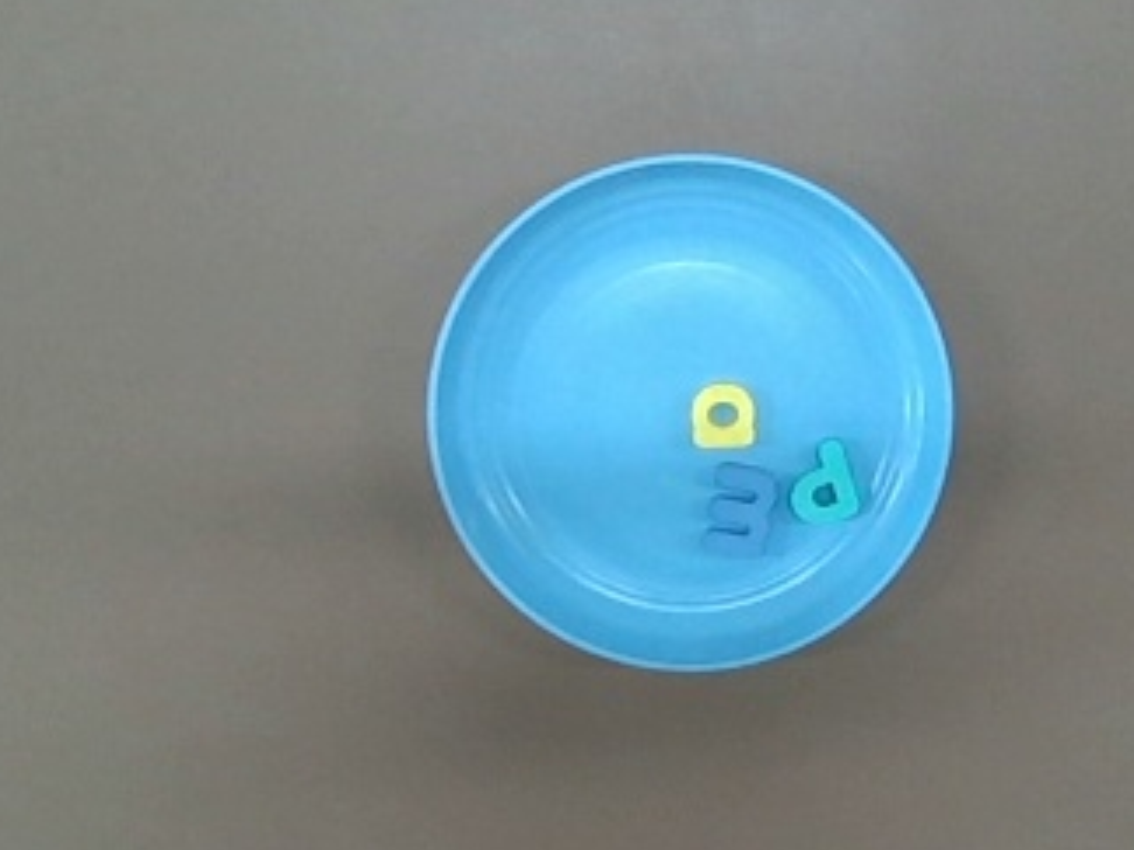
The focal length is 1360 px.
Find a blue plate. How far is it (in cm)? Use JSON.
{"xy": [684, 540], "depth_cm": 53.8}
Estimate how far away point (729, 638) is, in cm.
53.3
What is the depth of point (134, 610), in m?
0.552
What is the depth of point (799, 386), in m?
0.525
